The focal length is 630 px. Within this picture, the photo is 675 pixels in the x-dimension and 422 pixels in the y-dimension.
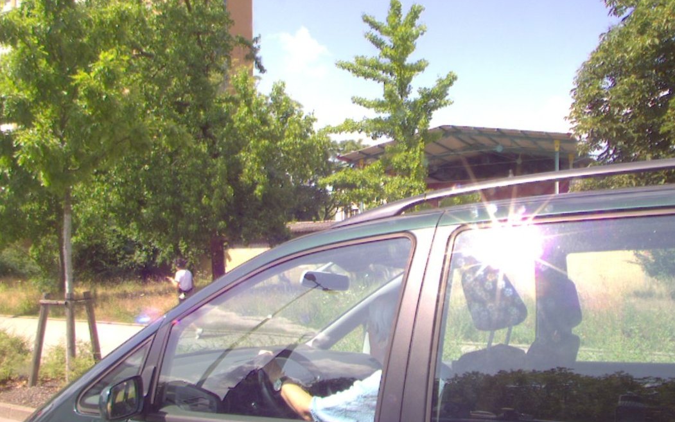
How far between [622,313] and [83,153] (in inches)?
300

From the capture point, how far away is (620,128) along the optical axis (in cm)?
1429

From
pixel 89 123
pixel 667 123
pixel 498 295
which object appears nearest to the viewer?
pixel 498 295

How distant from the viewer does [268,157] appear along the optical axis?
793 inches

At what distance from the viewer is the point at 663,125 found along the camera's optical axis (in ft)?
44.8

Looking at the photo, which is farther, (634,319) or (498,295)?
(498,295)

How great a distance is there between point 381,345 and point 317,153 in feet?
48.4

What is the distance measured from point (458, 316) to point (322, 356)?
6.00 feet

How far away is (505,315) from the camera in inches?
62.4

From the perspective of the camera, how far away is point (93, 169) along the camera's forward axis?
27.2 feet

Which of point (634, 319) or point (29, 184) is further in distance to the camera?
point (29, 184)

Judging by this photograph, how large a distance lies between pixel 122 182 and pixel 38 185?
13.3 metres

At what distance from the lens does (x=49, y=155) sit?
7111mm

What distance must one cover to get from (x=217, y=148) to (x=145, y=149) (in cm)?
1162

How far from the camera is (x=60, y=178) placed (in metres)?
7.49

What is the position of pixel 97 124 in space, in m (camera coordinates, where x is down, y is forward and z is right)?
(-0.93, 7.32, -2.72)

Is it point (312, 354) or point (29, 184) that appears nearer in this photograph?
point (312, 354)

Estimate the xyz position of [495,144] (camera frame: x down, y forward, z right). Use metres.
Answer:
(-4.70, 47.94, 11.87)

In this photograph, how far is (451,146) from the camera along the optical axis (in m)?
48.6

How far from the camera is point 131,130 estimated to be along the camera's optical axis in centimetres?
842

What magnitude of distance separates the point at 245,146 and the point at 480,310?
18.7 metres

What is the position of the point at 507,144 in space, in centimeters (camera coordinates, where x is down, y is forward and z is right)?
(-462, 4668, 1246)

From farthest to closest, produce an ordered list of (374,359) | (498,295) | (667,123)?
(667,123), (374,359), (498,295)
